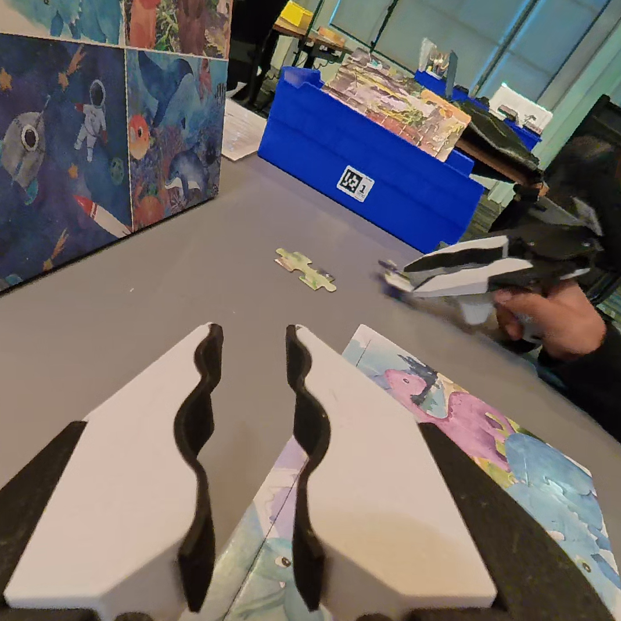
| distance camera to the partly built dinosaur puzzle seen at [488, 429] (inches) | 14.1 |
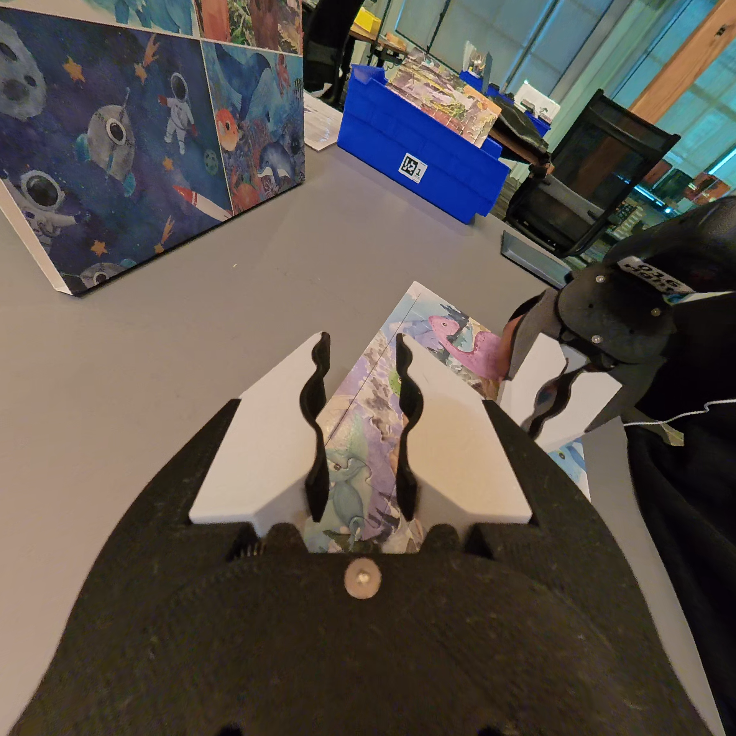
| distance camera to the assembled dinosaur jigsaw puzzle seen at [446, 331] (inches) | 12.2 |
